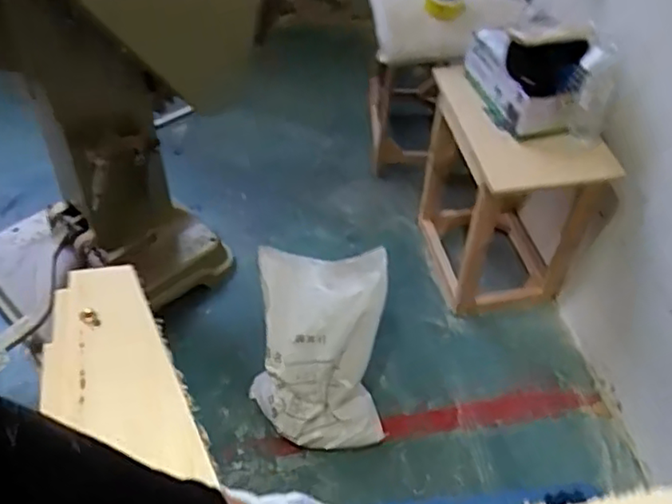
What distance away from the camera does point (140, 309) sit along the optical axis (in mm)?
661

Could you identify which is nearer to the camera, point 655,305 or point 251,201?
point 655,305

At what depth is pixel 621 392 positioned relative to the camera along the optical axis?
1496 mm

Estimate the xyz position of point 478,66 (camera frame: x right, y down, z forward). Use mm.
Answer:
(330, -430, 1451)

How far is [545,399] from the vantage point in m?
1.52

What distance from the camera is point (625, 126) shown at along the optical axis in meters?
1.32

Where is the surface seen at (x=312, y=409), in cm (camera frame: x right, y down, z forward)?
(-5.3, 35.2, 139.8)

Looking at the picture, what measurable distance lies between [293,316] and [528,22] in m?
0.86

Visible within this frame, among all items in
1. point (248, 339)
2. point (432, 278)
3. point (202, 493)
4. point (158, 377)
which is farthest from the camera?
point (432, 278)

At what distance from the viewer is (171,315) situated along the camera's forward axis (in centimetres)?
168.0

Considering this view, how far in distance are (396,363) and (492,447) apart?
0.29m

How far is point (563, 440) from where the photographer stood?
144.7cm

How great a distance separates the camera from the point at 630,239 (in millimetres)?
1482

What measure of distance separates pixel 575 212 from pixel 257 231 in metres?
0.88

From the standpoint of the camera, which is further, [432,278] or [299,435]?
[432,278]

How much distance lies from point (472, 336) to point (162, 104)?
94.6cm

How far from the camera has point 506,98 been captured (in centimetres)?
137.1

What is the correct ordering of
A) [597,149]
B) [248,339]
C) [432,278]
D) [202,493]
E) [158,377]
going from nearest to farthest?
[202,493], [158,377], [597,149], [248,339], [432,278]

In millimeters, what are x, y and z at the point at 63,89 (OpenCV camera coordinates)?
(-538, -321, 1237)

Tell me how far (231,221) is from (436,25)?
790 millimetres

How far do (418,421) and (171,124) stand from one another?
1211mm

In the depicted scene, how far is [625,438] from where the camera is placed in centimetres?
144.3
